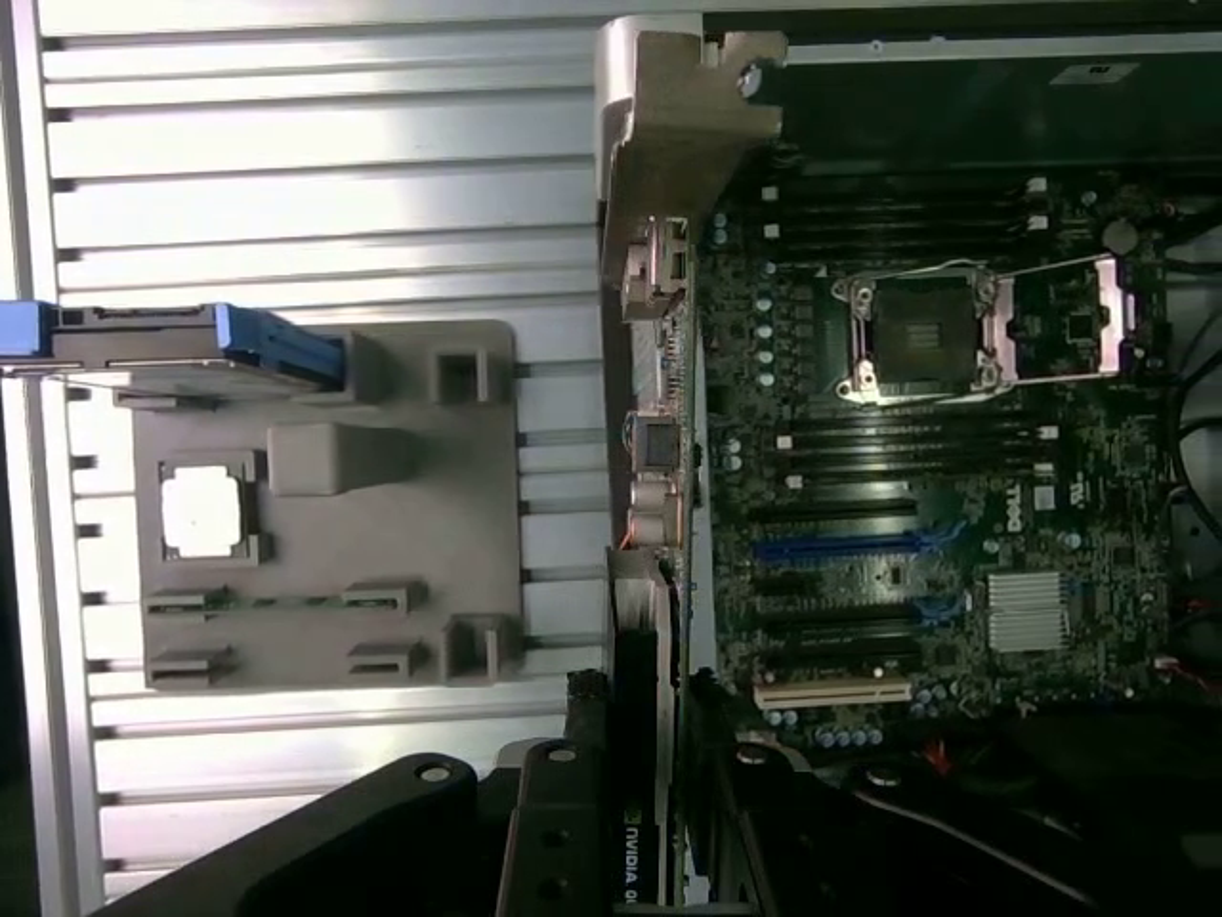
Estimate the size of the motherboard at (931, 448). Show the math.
Actual span ≈ 30.4 cm
Opposite edges: (928, 720), (935, 178)
Span in the image = √((935 − 928)² + (720 − 178)²) = 542 px
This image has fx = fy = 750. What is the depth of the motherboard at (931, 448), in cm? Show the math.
Depth = focal length × actual span ÷ span in the image = 750 × 30.4 ÷ 542 = 42.1 cm
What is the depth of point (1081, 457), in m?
0.426
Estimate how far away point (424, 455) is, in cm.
43.3
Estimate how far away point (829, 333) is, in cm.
42.0
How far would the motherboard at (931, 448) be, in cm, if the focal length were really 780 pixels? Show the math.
Depth = focal length × actual span ÷ span in the image = 780 × 30.4 ÷ 542 = 43.7 cm
